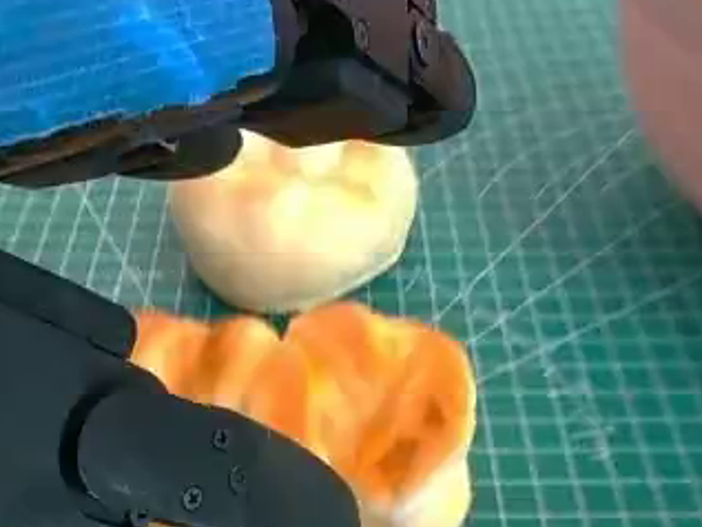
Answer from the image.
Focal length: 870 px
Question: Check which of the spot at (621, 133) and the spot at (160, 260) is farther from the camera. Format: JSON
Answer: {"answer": "spot at (621, 133)"}

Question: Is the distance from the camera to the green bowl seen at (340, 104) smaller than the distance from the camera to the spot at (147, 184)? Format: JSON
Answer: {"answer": null}

